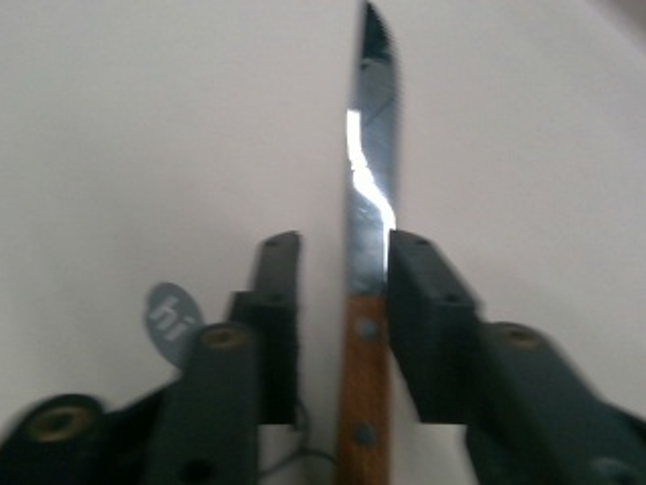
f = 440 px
Query: Compute the norm of the vector from the surface at 477,340 to the surface at 378,106. (Unit: inches)
Result: ~4.0 in
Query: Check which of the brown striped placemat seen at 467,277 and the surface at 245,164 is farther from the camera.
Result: I can't spot any brown striped placemat.
Query: Give the pixel coordinates of the wooden-handled knife.
Result: 368,304
